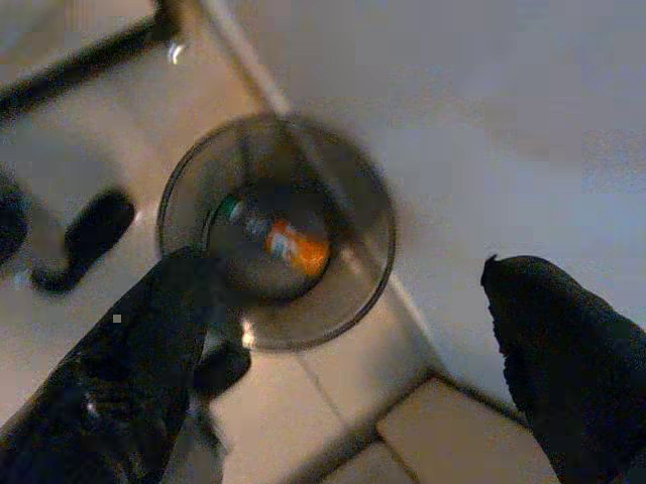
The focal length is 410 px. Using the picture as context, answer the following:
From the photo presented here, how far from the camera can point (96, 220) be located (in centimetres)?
57.6

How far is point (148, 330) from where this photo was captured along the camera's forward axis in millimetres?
67

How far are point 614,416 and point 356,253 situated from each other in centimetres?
50.7

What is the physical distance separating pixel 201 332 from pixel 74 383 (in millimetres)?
29

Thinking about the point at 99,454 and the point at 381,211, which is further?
the point at 381,211

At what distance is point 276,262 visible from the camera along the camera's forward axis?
620 millimetres

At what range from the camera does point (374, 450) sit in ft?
2.07

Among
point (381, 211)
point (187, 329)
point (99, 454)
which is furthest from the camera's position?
point (381, 211)

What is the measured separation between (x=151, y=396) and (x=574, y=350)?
0.07 m

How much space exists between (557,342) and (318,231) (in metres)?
0.55

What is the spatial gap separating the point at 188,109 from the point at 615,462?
63.9 cm

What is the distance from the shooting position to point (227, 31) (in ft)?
1.76

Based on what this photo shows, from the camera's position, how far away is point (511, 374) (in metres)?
0.09

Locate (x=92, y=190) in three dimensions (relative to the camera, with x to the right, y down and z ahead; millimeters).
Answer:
(-327, -67, 577)

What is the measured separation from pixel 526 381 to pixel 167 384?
2.71 inches

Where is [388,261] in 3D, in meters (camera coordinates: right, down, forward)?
(0.070, 0.027, 0.445)

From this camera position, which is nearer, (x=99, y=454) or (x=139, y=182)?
(x=99, y=454)

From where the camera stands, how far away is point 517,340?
0.284ft

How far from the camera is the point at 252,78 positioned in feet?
1.83

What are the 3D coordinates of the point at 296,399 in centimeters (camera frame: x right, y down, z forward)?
(-4.3, 25.7, 64.5)

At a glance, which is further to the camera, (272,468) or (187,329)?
(272,468)

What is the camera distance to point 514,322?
0.09 m

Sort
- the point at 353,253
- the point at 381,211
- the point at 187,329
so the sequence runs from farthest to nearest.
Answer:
the point at 353,253 → the point at 381,211 → the point at 187,329
